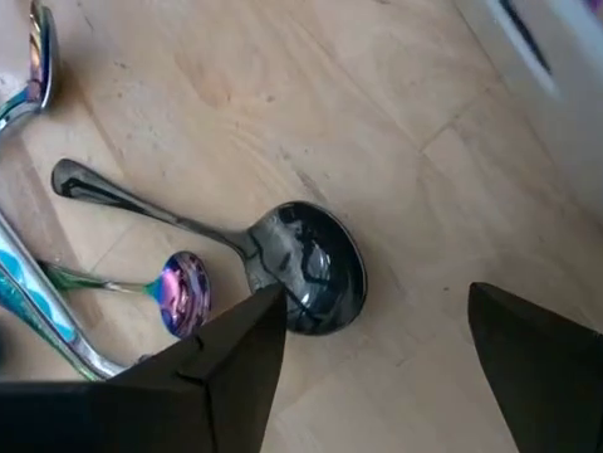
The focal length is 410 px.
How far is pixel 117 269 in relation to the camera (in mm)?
183

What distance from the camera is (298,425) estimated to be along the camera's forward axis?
0.133 meters

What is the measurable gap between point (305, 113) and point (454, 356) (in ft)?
0.298

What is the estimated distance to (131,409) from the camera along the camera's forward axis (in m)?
0.043

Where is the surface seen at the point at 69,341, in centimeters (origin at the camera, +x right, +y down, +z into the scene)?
(-10.0, 5.0, 18.5)

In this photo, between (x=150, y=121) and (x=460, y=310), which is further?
(x=150, y=121)

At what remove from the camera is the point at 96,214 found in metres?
0.194

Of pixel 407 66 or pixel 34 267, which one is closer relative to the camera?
pixel 407 66

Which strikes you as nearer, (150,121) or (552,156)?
(552,156)

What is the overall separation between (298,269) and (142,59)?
12.9cm

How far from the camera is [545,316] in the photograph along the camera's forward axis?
79 mm

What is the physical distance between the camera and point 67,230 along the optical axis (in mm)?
204

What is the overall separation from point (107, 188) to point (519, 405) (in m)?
0.174

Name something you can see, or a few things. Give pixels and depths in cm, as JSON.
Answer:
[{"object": "dark spoon", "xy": [304, 272], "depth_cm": 12.1}]

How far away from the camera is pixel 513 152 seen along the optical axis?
0.348ft

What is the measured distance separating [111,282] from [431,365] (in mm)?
139

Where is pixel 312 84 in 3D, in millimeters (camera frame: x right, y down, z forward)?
(4, -49, 141)

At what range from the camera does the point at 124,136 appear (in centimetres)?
18.9
